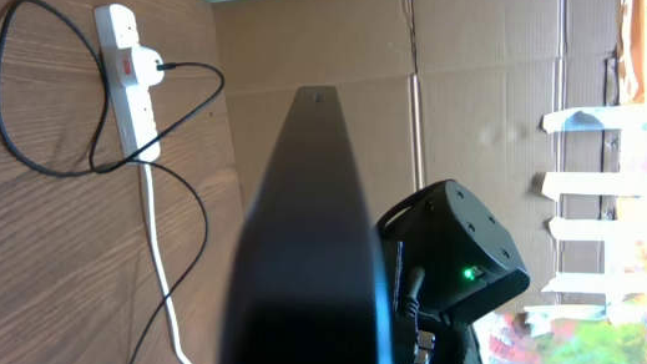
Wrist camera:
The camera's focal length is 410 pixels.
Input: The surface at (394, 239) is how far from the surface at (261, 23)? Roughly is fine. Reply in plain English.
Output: Measured in 3D, the distance from the surface at (261, 23) to the surface at (394, 239) is 0.82m.
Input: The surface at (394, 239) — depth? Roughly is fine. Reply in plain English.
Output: The surface at (394, 239) has a depth from the camera of 0.22m.
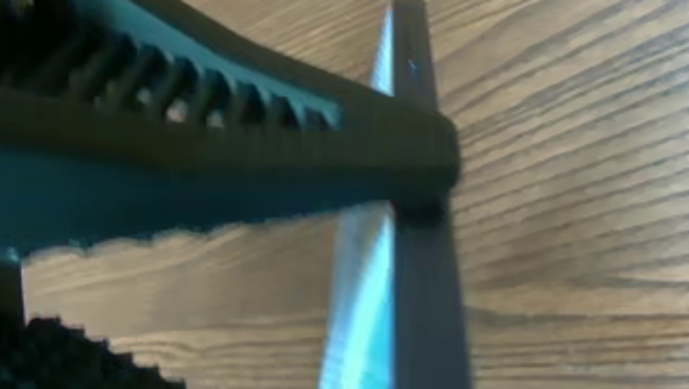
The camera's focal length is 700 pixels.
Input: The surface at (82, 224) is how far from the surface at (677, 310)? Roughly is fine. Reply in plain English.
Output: Measured in 3D, the distance from the surface at (677, 310) to the surface at (82, 224) is 0.23m.
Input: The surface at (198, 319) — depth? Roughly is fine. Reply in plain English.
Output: The surface at (198, 319) has a depth from the camera of 0.42m.
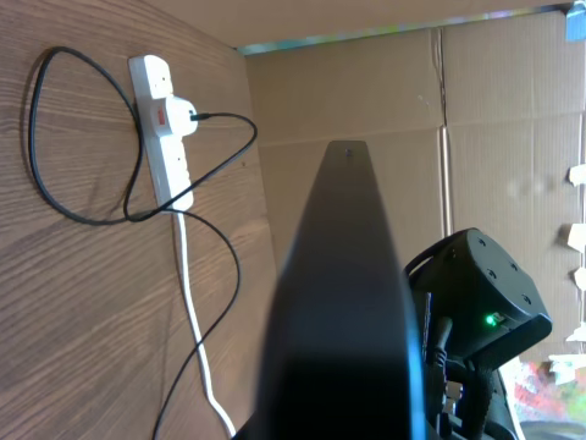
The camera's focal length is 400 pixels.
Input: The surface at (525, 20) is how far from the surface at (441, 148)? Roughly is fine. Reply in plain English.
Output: Measured in 3D, the distance from the surface at (441, 148) to the surface at (525, 20) is 0.32m.
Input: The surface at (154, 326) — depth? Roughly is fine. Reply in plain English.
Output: The surface at (154, 326) has a depth from the camera of 0.52m.
